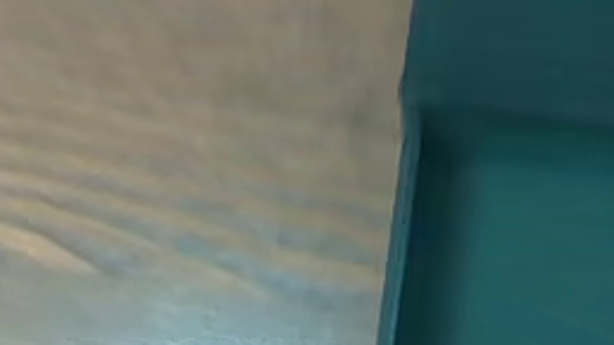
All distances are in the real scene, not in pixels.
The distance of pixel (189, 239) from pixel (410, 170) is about 116 millimeters.
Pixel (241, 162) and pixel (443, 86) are 109 millimeters apart.
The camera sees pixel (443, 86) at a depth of 216 millimeters.
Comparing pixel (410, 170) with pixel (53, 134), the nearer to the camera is pixel (410, 170).
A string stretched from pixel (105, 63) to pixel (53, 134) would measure 35 millimeters.
